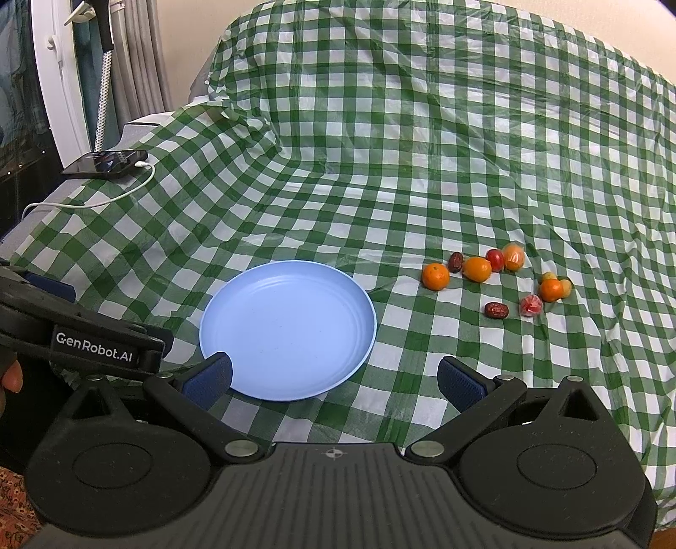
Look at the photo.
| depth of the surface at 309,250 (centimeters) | 47 |
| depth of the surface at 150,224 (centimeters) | 39 |
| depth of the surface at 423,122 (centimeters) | 59 |
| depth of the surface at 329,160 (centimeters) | 65 |
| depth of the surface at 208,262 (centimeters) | 44 |
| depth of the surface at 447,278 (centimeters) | 40 |
